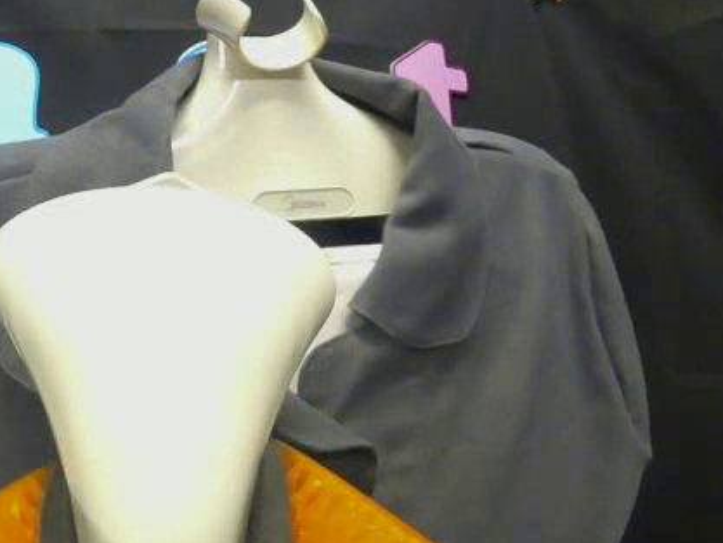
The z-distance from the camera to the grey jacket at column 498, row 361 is 302 millimetres.
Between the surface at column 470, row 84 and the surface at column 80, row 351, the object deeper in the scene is the surface at column 470, row 84.
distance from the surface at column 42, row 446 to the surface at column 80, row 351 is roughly 118 millimetres
